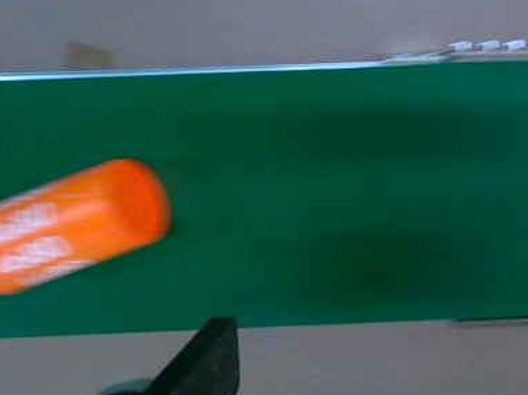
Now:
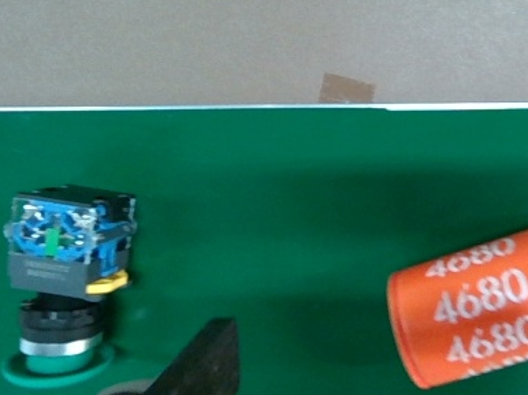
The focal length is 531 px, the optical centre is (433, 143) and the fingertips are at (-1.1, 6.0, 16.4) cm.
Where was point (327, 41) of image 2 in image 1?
[62, 13]
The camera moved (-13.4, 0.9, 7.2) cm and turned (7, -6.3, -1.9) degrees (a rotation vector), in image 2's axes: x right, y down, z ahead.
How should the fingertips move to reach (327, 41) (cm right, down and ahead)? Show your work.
Same point in image 1: (62, 13)
Lens distortion: small
Corrected for the turn = (62, 13) rotated by (-7, 6.3, 1.9) degrees = (153, 76)
Disparity in x = 153 - 327 = -174 px
Pixels from centre = 153 - 433 = -280 px
Depth = (focal length * move right - pixels from centre * move ahead) / disparity = (531 * (-13.4) - (-280) * 7.2) / (-174) = (-7115.4 - (-2016)) / (-174) = -5099.4 / (-174) = 29.3 cm
Right of the camera = (x - centre x) * depth / focal length = (327 - 433) * 29.3 / 531 = -5.8 cm
Down from the camera = (y - centre y) * depth / focal length = (41 - 143) * 29.3 / 531 = -5.6 cm
Offset = (right, down, depth) - fingertips = (-5.8, -5.6, 29.3) - (-1.1, 6.0, 16.4) = (-4.7, -11.6, 12.9) cm
If I closed now, would that point be between the fingertips? no
